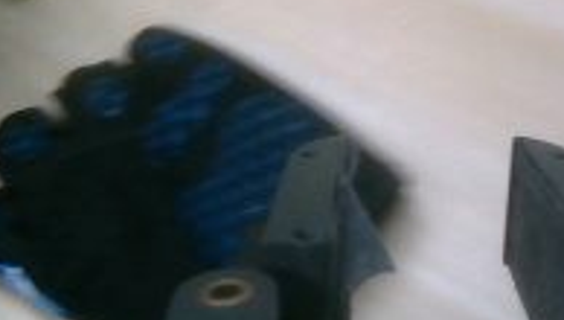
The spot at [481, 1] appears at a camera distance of 18.4 centimeters.
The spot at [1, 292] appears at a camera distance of 18.6 centimeters.
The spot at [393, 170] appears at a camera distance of 16.6 centimeters.
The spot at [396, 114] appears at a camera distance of 17.4 centimeters.
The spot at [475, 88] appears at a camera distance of 17.0 centimeters.
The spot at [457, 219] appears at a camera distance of 15.4 centimeters.
